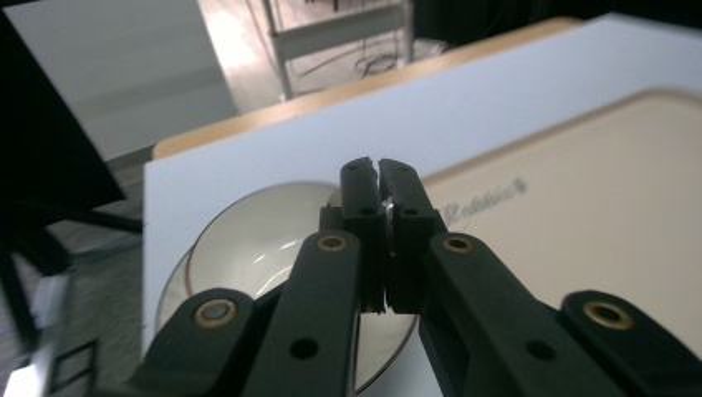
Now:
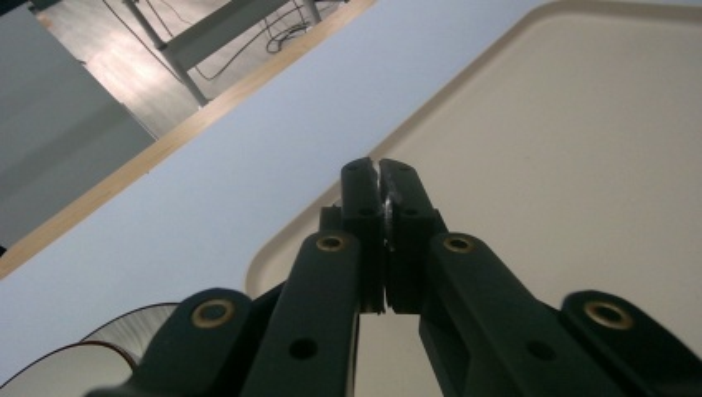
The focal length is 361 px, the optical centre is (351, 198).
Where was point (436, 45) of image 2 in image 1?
[551, 96]
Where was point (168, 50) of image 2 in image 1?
[277, 39]
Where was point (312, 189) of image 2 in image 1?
[435, 164]
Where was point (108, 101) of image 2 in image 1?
[212, 64]
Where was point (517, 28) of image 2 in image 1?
[623, 102]
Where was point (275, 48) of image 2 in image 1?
[363, 68]
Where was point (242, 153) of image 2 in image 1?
[377, 125]
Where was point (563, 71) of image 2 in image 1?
[655, 140]
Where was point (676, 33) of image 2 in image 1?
out of view
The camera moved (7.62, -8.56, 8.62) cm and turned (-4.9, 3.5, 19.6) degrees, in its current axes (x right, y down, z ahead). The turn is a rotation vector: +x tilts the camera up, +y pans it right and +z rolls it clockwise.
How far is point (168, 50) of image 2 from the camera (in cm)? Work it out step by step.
Match in image 1: (277, 39)
Lens distortion: small
Without the rotation = (277, 39) rotated by (4.9, -3.5, -19.6) degrees = (193, 38)
Disparity in x = 193 − 168 = 25 px
Pixels from centre = 193 − 351 = -158 px
Depth = (focal length × move right − pixels from centre × move ahead) ÷ disparity = (361 × 7.62 − (-158) × 8.62) ÷ 25 = (2750.82 − (-1361.96)) ÷ 25 = 4112.78 ÷ 25 = 164.5 cm
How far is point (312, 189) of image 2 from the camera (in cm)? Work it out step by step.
Match in image 1: (435, 164)
Lens distortion: small
Without the rotation = (435, 164) rotated by (4.9, -3.5, -19.6) degrees = (392, 111)
Disparity in x = 392 − 312 = 80 px
Pixels from centre = 392 − 351 = 41 px
Depth = (focal length × move right − pixels from centre × move ahead) ÷ disparity = (361 × 7.62 − 41 × 8.62) ÷ 80 = (2750.82 − 353.42) ÷ 80 = 2397.4 ÷ 80 = 30.0 cm
